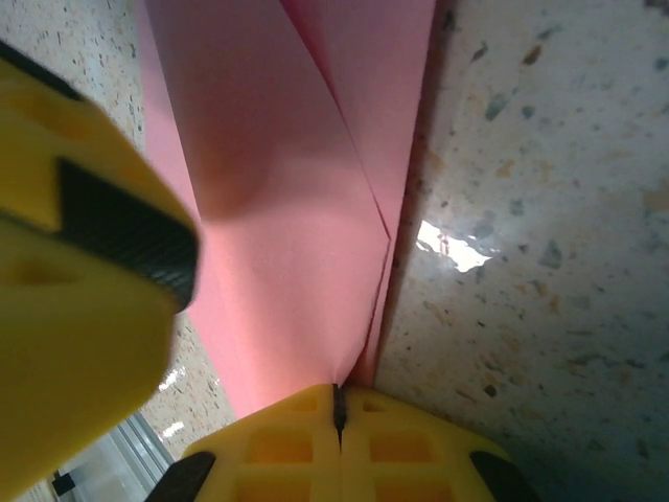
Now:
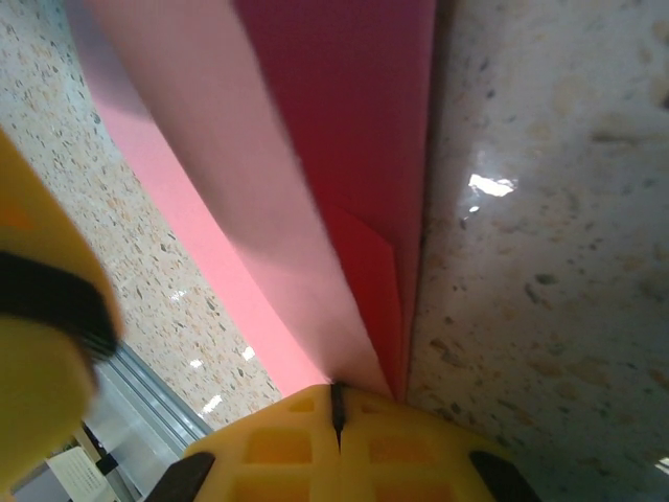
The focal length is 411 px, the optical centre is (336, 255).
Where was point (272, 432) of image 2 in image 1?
on the gripper
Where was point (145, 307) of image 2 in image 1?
hidden
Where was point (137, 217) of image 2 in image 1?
hidden
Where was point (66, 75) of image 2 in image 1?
hidden
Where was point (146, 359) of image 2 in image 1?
hidden
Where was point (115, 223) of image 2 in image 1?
hidden
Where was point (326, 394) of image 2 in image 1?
on the gripper
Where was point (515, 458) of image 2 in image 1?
on the gripper
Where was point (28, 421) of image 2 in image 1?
on the gripper
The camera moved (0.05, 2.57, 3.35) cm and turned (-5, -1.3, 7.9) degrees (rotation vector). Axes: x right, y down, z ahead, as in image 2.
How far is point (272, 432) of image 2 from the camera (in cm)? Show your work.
Same point in image 1: it moves with the camera, so can't triangulate
Estimated depth ≈ 7.0 cm
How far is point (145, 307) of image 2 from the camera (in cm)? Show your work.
Same point in image 1: hidden, so can't triangulate
Estimated depth ≈ 16.4 cm
